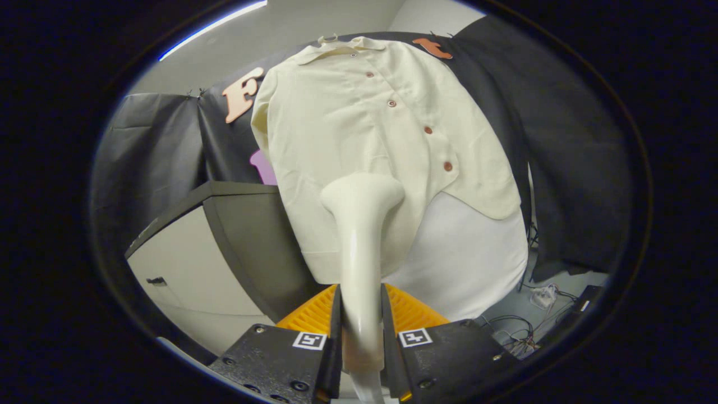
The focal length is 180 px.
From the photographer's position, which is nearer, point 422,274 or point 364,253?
point 364,253

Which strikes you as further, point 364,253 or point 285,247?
point 285,247

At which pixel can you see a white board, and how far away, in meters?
(477, 252), 0.251 meters

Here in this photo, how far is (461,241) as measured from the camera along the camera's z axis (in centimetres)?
25.5

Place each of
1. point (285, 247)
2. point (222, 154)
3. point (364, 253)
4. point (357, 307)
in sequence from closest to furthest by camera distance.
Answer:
1. point (357, 307)
2. point (364, 253)
3. point (285, 247)
4. point (222, 154)

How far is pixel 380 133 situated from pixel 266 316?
1.064 feet

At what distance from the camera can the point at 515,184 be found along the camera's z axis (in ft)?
0.825

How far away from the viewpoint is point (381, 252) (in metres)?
0.259

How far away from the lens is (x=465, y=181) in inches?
10.32

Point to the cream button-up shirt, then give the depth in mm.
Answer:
[348, 123], 259 mm

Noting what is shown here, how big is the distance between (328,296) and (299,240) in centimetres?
15.9

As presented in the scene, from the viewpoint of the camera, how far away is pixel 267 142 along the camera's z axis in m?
0.283

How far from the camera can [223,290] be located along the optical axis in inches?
5.48

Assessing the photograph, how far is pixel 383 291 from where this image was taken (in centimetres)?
12.5

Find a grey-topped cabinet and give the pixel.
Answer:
(185,264)

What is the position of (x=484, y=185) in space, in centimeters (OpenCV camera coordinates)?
(20.1, -4.6, 25.6)

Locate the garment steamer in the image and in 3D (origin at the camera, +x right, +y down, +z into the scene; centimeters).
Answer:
(360, 235), at (-0.2, 2.5, 15.2)

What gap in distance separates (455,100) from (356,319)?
1.337 feet

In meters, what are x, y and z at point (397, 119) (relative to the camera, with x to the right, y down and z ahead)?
(0.055, -0.167, 0.263)

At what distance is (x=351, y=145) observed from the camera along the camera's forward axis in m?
0.258

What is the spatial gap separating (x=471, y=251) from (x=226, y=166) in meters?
0.892
